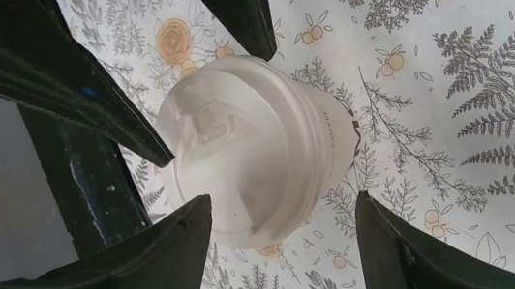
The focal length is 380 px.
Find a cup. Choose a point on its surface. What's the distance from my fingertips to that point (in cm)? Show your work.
Where the fingertips would meet: pixel (283, 204), depth ~ 14.9 cm
Cup: pixel (261, 141), depth ~ 15.9 cm
Ahead = object depth - fingertip depth = 15.9 - 14.9 = 1.0 cm
Right of the fingertips ~ -0.9 cm
Down from the fingertips ~ -2.5 cm
Total distance = sqrt(ahead**2 + right**2 + down**2) = sqrt(1.0**2 + (-0.9)**2 + (-2.5)**2) = 2.8 cm
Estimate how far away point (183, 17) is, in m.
0.323
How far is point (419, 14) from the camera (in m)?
0.240
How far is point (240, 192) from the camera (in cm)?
16.7
